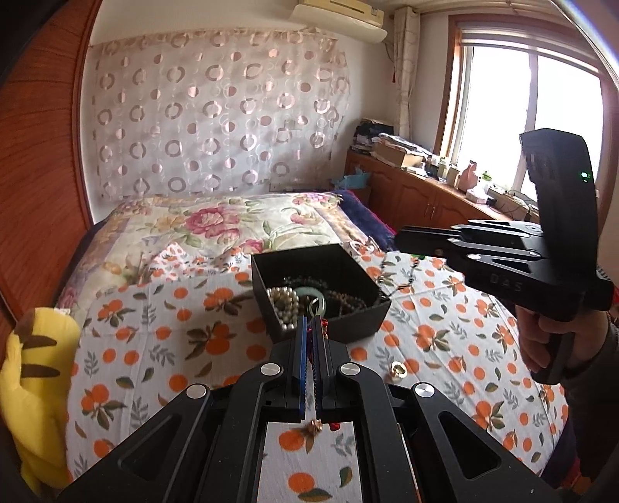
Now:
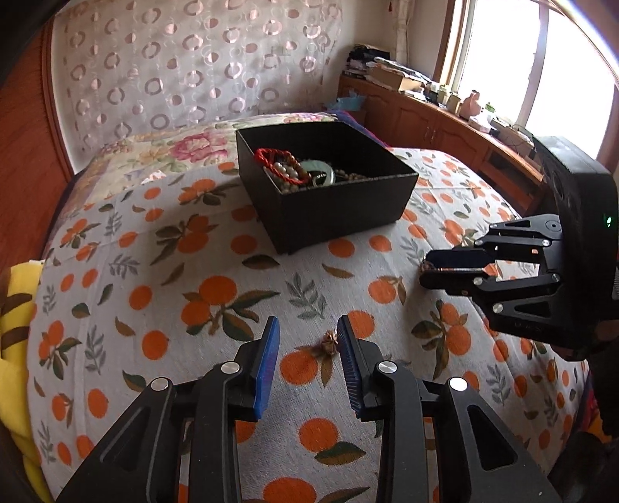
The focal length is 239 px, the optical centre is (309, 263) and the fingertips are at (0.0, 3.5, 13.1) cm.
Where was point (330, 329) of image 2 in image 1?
[313, 418]
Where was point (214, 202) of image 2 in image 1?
[233, 312]
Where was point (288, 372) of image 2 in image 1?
[283, 443]
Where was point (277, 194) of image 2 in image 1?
[281, 328]
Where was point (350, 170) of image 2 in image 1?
[341, 291]
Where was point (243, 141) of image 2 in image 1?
[256, 269]
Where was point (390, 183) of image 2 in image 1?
[366, 313]
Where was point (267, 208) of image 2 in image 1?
[274, 331]
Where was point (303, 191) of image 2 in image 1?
[301, 324]
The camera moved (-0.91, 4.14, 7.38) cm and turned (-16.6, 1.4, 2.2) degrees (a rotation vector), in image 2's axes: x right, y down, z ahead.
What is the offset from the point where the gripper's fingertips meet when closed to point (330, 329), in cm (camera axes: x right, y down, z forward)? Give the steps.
In image 1: (313, 418)
Lens distortion: too large to triangulate
Depth ≈ 14.6 cm
Right of the camera ≈ 1.3 cm
Down from the camera ≈ 4.2 cm
From the fingertips = (right, down, depth) − fingertips = (1.3, 4.2, 14.6) − (0.0, 3.5, 13.1) = (1.3, 0.7, 1.5) cm
Between the fingers? maybe
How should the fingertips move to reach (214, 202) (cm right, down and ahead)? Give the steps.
In image 1: (233, 312)
Lens distortion: too large to triangulate
Depth ≈ 21.3 cm
Right of the camera ≈ -9.2 cm
Down from the camera ≈ -6.0 cm
From the fingertips = (right, down, depth) − fingertips = (-9.2, -6.0, 21.3) − (0.0, 3.5, 13.1) = (-9.2, -9.5, 8.2) cm
Between the fingers? no
